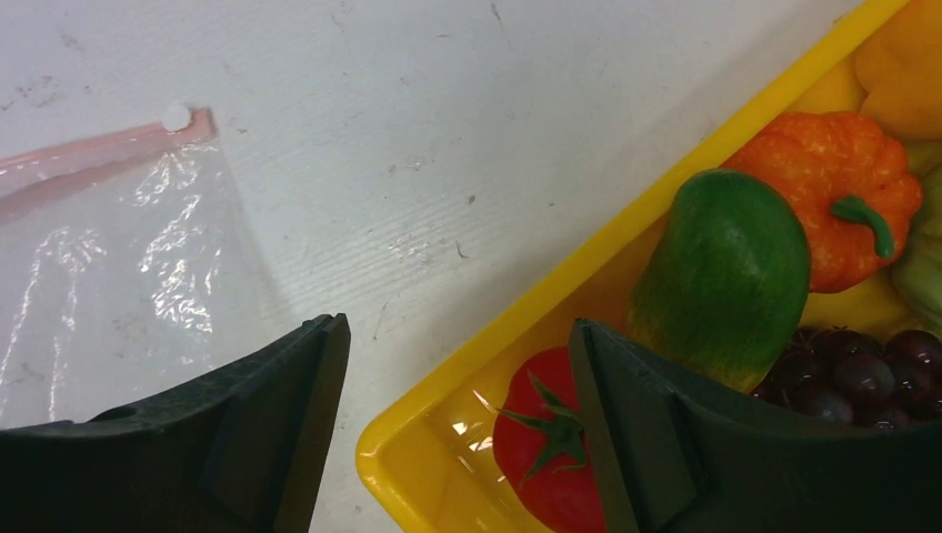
A person facing the same way as the camera: which side of the yellow bell pepper at pixel 898,58 is the tomato at pixel 541,452 on for them, right or left?
Options: left | right
Answer:
left
In an image editor, if I drag the gripper horizontally until it overlaps the yellow bell pepper at pixel 898,58, which direction, right or left, do I drag?
Options: left | right
Answer:
right
